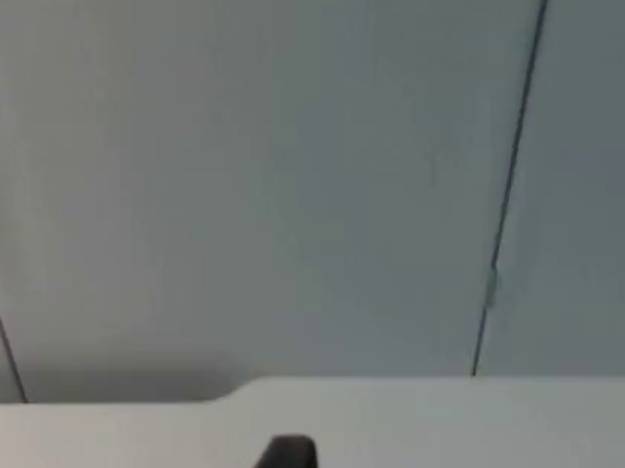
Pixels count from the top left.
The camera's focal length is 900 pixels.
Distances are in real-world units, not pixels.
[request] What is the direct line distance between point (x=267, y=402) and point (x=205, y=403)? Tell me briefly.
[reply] Estimated: 5.4 centimetres.
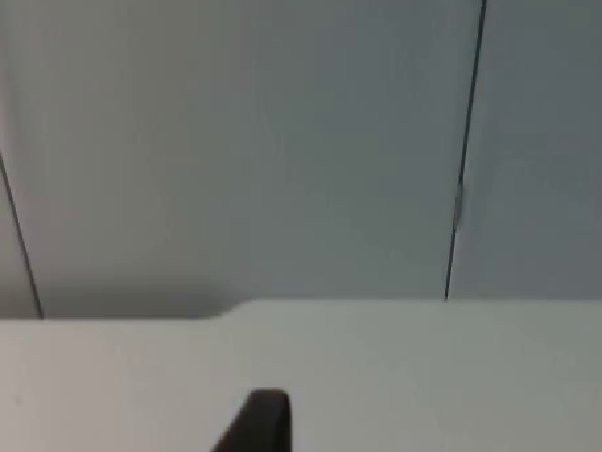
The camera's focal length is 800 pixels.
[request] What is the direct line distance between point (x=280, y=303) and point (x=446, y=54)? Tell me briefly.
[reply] Estimated: 29.9 centimetres.
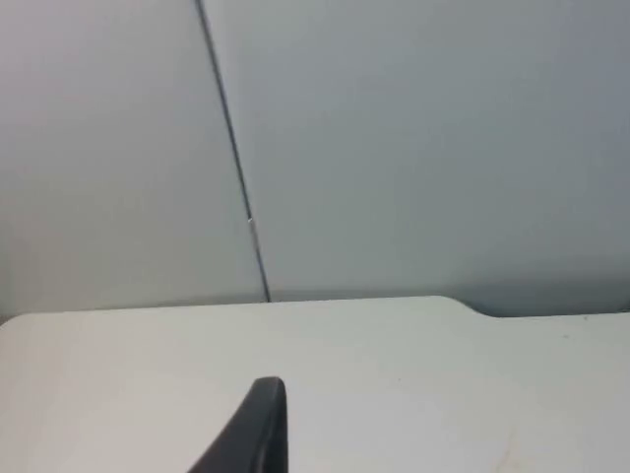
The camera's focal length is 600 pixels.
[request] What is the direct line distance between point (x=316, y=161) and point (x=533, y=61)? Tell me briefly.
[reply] Estimated: 17.8 centimetres.
